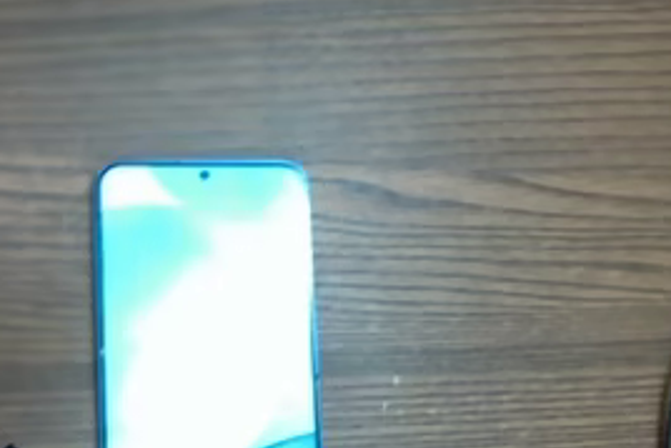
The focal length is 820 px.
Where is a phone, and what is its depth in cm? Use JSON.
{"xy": [204, 221], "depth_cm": 29.4}
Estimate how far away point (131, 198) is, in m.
0.288
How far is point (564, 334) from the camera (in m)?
0.350
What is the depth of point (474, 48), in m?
0.355
